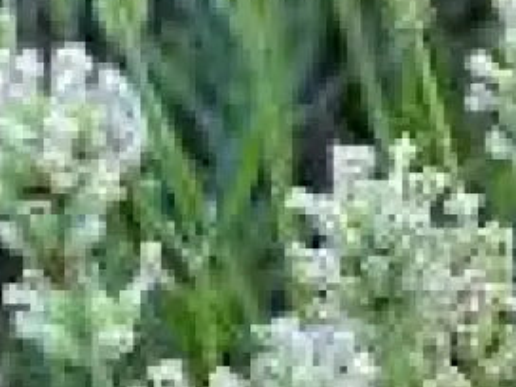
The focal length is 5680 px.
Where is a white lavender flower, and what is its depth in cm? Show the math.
Position in the image: (410, 274)
Edge pixels: (334, 148), (486, 384)
Apparent span = √((486 - 334)² + (384 - 148)²) = 281 px
Real span ≈ 2.2 cm
Distance = focal length × real span / apparent span = 5680 × 2.2 / 281 = 44.5 cm
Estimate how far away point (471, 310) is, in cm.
44.8
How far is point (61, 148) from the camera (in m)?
0.410
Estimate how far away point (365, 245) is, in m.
0.434
